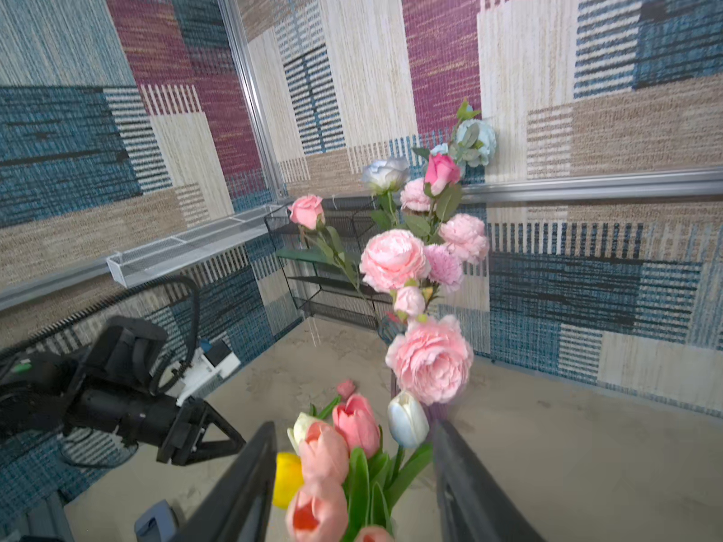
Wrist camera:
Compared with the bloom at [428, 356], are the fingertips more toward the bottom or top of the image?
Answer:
bottom
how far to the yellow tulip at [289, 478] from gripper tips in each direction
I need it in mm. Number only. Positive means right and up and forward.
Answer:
[-50, -144, 74]
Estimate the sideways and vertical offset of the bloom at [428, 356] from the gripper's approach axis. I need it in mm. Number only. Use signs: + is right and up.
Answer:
[59, -88]
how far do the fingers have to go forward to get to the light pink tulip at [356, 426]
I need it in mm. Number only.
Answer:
93
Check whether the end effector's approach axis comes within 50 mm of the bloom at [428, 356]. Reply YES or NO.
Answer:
NO
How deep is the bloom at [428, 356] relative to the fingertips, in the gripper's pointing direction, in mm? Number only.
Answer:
136
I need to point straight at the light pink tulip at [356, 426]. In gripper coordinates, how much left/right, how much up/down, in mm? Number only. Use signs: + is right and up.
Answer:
[-1, -113]
